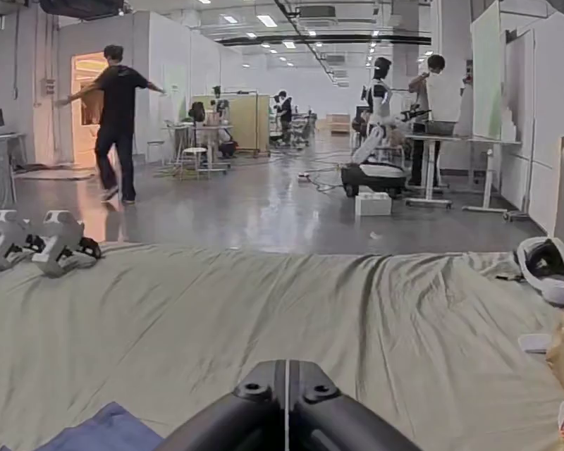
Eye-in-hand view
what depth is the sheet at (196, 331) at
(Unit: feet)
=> 2.5 feet
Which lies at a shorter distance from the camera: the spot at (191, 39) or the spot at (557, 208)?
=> the spot at (557, 208)
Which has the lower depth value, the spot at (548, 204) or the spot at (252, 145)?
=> the spot at (548, 204)
